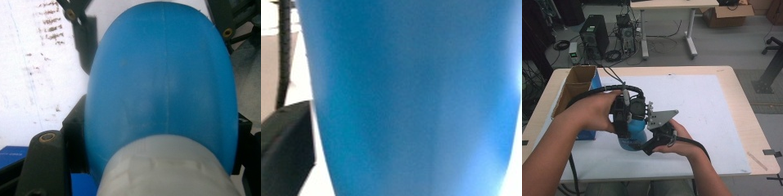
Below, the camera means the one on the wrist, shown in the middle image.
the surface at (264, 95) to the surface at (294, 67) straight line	106 cm.
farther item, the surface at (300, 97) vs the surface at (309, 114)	The surface at (300, 97).
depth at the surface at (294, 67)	33 cm.
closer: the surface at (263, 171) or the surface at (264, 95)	The surface at (263, 171).
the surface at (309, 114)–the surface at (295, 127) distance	1 cm.
